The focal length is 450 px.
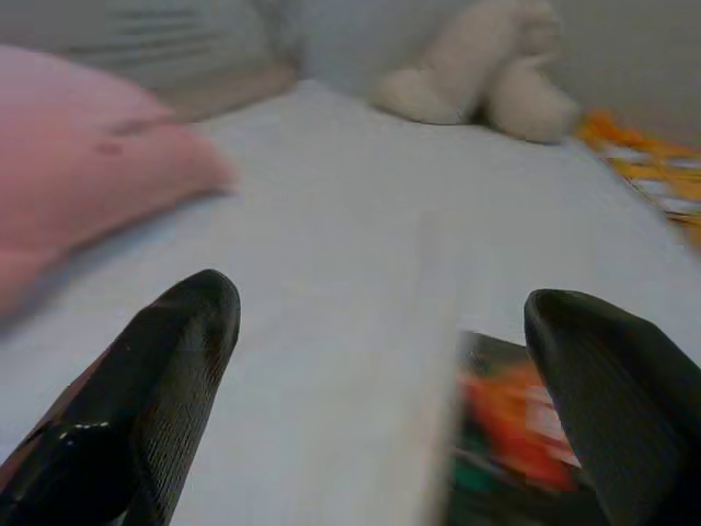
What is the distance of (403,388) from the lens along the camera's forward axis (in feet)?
1.046

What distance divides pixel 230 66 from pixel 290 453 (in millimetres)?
838

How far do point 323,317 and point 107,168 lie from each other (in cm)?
20.8

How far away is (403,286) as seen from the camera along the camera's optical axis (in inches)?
17.05

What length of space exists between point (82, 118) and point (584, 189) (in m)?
0.774

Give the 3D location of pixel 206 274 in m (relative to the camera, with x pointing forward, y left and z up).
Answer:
(0.097, 0.032, -0.004)

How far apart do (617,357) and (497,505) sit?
224 millimetres

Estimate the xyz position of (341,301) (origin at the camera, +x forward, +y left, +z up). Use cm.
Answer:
(39.6, 0.9, -3.9)

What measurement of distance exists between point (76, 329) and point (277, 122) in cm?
62.6

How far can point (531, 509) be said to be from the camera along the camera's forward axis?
0.827 feet

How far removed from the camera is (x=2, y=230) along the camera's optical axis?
0.926 feet

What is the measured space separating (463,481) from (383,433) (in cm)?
5.5

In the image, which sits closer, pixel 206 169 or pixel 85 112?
pixel 85 112

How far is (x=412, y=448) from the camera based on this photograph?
0.277 meters

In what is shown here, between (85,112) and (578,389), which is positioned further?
(85,112)

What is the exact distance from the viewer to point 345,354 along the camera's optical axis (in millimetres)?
340

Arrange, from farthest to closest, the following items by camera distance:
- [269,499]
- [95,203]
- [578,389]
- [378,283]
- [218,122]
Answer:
[218,122]
[378,283]
[95,203]
[269,499]
[578,389]

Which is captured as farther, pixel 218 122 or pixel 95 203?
pixel 218 122

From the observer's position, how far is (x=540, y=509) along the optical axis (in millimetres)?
253

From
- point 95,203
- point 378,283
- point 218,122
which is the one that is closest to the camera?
point 95,203

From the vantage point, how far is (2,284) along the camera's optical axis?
0.913ft

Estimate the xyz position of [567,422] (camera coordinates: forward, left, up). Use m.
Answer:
(0.085, -0.042, -0.032)

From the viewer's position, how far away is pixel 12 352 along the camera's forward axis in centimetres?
29.6
